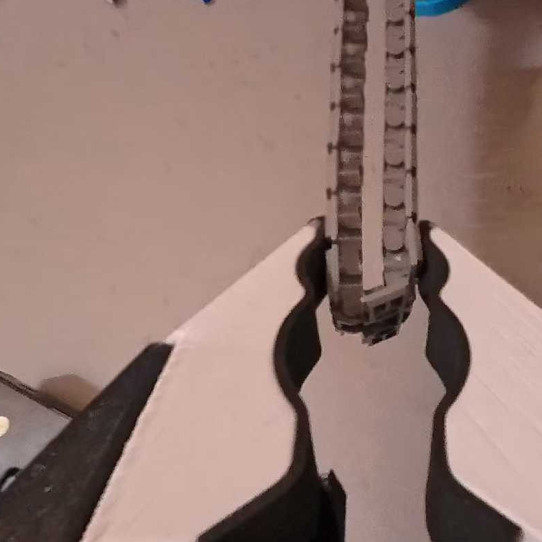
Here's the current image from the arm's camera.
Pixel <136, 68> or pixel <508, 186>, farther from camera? pixel <136, 68>
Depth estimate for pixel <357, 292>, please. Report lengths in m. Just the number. 0.122
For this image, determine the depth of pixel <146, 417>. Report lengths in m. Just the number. 0.084
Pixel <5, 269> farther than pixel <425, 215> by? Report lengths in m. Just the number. 0.071
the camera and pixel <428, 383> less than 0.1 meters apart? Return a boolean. false
